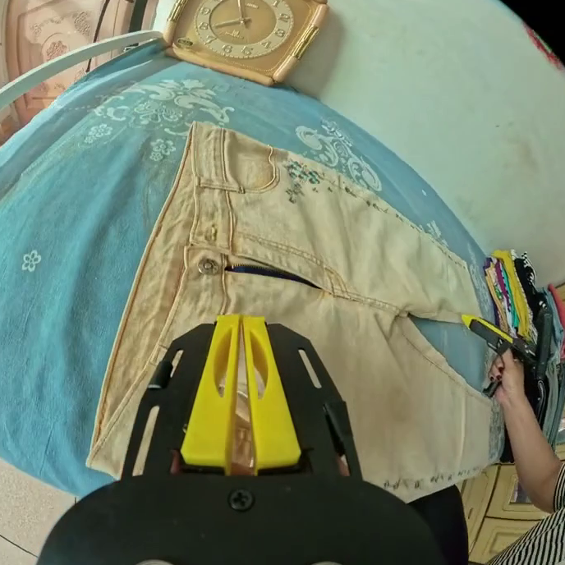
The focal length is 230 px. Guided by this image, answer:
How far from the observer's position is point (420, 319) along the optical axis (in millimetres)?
450

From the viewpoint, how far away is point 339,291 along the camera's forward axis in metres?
0.334

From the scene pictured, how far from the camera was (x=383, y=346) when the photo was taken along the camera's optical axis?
0.331 metres

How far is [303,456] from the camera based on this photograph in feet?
0.187

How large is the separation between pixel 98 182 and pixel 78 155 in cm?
8.8

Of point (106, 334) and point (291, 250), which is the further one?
point (291, 250)

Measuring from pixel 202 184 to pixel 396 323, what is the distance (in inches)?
14.83

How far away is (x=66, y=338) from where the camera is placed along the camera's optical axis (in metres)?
0.153

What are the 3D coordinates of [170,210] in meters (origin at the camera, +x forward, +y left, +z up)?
(0.268, 0.138, 0.097)

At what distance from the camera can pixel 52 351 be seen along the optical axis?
0.463ft

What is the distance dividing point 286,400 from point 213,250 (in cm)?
22.4

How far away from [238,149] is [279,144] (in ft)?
0.527

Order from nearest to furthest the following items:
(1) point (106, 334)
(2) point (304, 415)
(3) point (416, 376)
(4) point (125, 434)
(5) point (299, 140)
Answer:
(2) point (304, 415), (4) point (125, 434), (1) point (106, 334), (3) point (416, 376), (5) point (299, 140)

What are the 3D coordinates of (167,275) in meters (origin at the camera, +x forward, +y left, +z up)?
(0.229, 0.122, 0.011)

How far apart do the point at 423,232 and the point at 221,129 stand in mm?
597

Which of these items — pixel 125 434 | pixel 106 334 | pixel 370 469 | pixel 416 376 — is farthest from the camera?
pixel 416 376

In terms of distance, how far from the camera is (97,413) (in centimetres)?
13.8

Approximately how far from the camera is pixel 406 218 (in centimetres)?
62.8

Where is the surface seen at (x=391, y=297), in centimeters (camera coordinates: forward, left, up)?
(36.4, -18.0, -1.9)

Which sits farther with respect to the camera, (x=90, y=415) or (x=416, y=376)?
(x=416, y=376)

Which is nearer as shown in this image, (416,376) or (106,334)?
(106,334)

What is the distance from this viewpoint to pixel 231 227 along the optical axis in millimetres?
292

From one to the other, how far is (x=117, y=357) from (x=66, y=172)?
0.960 ft
